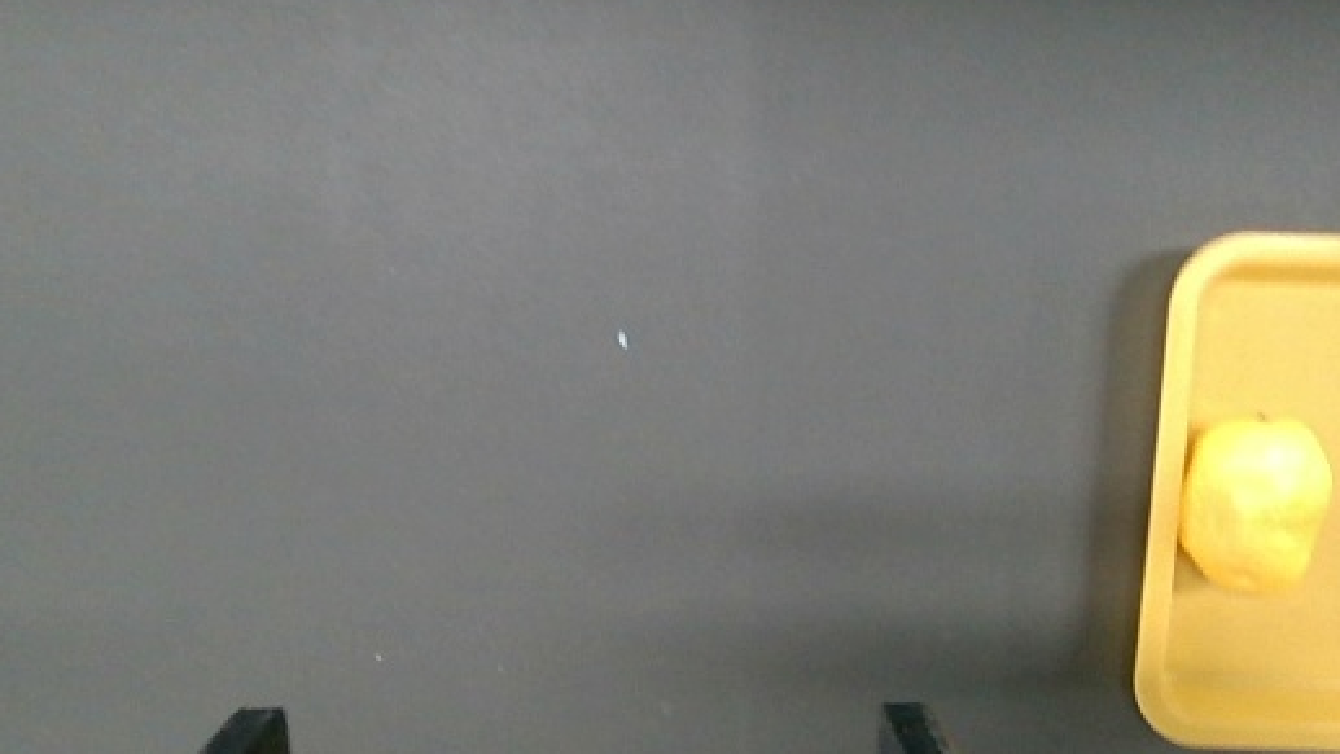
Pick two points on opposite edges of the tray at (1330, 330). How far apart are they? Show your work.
Actual size ≈ 26.6 cm
Opposite edges: (1303, 234), (1303, 750)
Apparent size = 750 - 234 = 516 px
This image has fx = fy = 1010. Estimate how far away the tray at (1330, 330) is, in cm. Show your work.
Depth = focal length * actual size / apparent size = 1010 * 26.6 / 516 = 52.1 cm
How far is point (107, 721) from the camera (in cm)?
55.5
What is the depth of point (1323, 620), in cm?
53.0
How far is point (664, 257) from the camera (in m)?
0.519
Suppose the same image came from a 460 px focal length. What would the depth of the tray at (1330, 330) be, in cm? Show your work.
Depth = focal length * actual size / apparent size = 460 * 26.6 / 516 = 23.7 cm
